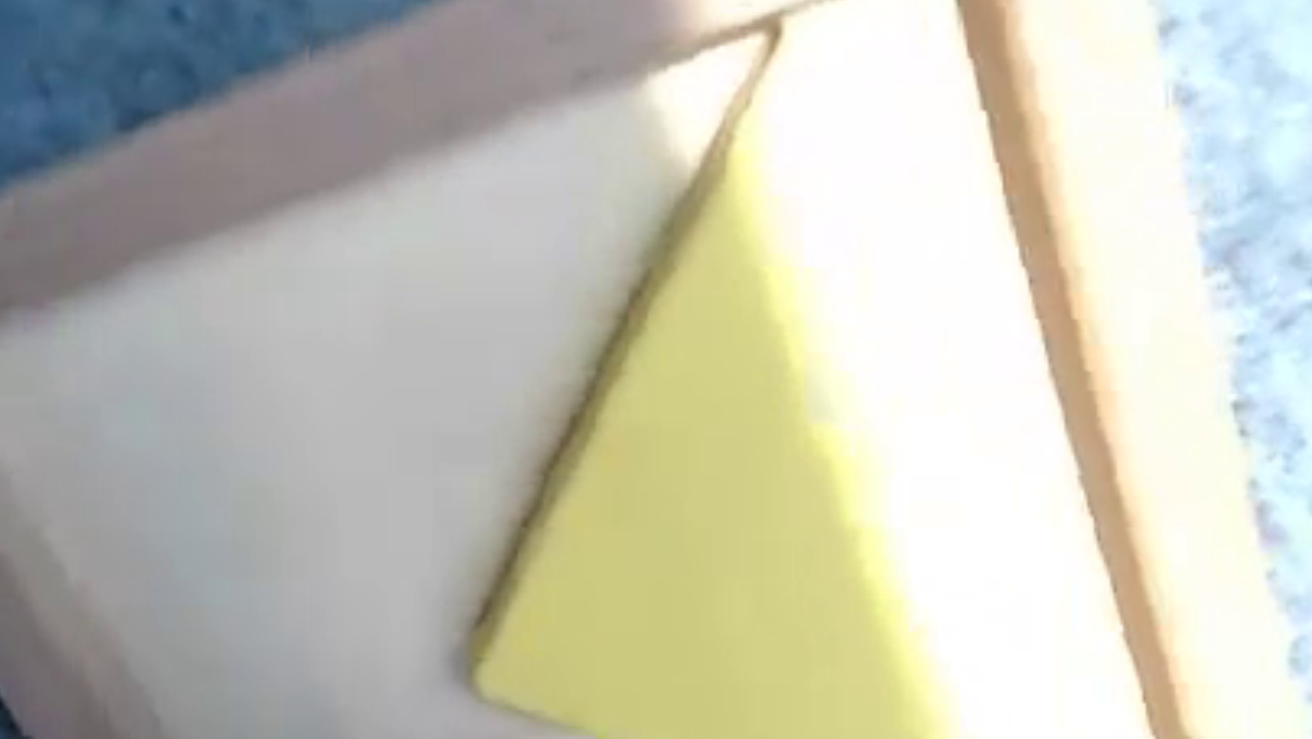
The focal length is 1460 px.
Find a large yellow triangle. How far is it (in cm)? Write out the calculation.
Pixel: (753, 561)
Edge pixels: (510, 559), (1059, 407)
Apparent span = √((1059 - 510)² + (559 - 407)²) = 570 px
Actual span ≈ 5.4 cm
Distance = focal length · actual span / apparent span = 1460 · 5.4 / 570 = 13.8 cm
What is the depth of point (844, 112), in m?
0.127
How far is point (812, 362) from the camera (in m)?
0.135
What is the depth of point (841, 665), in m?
0.145
